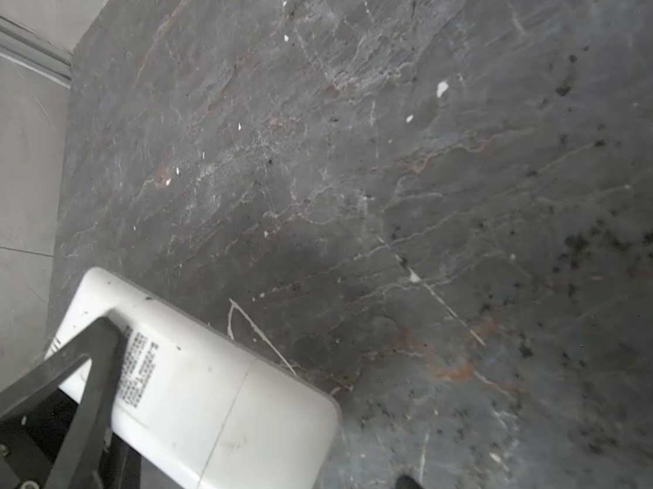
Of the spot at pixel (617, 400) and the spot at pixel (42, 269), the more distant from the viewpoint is the spot at pixel (42, 269).
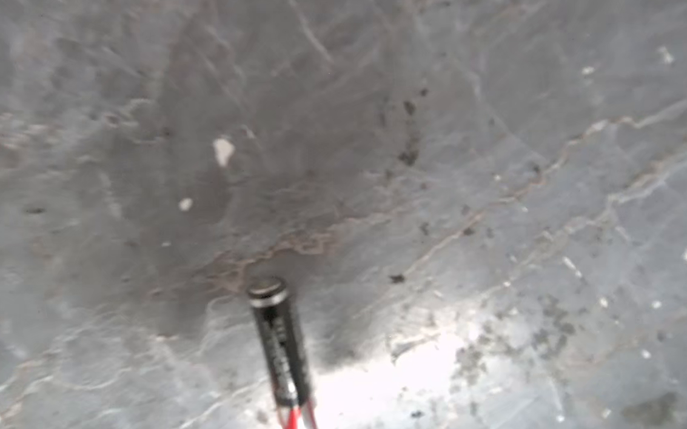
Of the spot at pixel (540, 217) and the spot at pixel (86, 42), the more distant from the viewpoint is the spot at pixel (540, 217).
